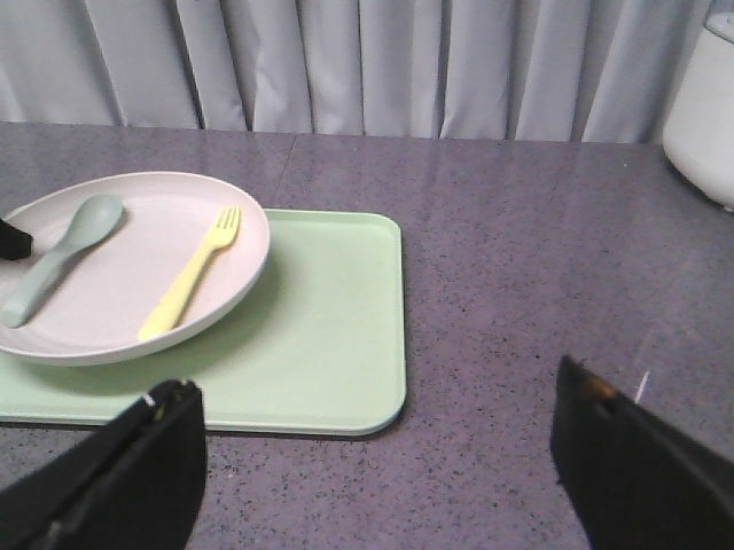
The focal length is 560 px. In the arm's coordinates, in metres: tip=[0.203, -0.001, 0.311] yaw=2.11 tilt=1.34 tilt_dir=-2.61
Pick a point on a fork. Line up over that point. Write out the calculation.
Fork: at (193, 270)
Going straight down, the gripper lands: below the picture
Gap right in the picture: about -0.152 m
Gap up in the picture: about 0.319 m
Picture right, in the arm's axes = (cos(yaw), sin(yaw)) = (cos(2.11), sin(2.11)) = (-0.513, 0.858)
Picture up, in the arm's axes = (-sin(yaw), cos(yaw)) = (-0.858, -0.513)
Move = gap right * picture right + gap up * picture up = -0.152 * (-0.513, 0.858) + 0.319 * (-0.858, -0.513) = (-0.196, -0.294) m
New position = tip + move = (0.203, -0.001) + (-0.196, -0.294) = (0.007, -0.295) m
Distance to move = sqrt((-0.196)^2 + (-0.294)^2) = 0.353 m
Lined up already (within 0.02 m)? 0.353 >= 0.02, so no
